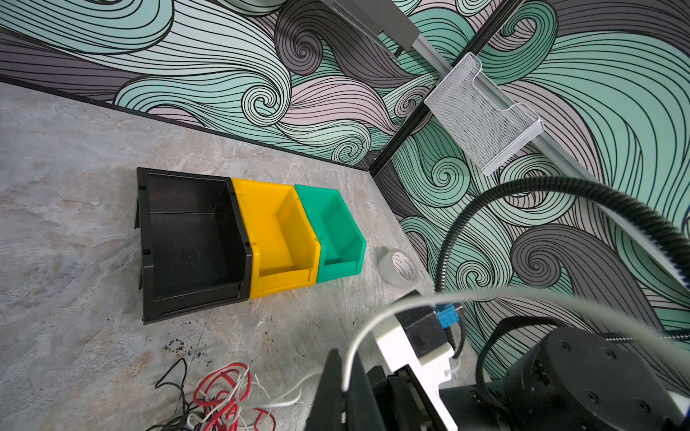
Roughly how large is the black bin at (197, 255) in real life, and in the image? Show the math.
Real size ≈ 18.2 cm
Edges: (189, 174), (198, 310)
Size in the image = √((198 − 189)² + (310 − 174)²) = 136 px
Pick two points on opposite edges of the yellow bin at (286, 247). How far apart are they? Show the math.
Real size ≈ 18.3 cm
Edges: (271, 183), (287, 289)
Size in the image = √((287 − 271)² + (289 − 183)²) = 107 px
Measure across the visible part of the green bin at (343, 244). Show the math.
Real size ≈ 18.4 cm
Edges: (324, 188), (344, 276)
Size in the image = √((344 − 324)² + (276 − 188)²) = 90 px
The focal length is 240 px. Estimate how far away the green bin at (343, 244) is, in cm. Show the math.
Depth = focal length × real size ÷ size in the image = 240 × 18.4 ÷ 90 = 49.1 cm
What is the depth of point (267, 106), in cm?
61.4
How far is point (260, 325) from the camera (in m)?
0.367
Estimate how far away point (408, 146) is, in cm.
87.4
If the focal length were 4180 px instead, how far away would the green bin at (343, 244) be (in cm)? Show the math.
Depth = focal length × real size ÷ size in the image = 4180 × 18.4 ÷ 90 = 854.6 cm
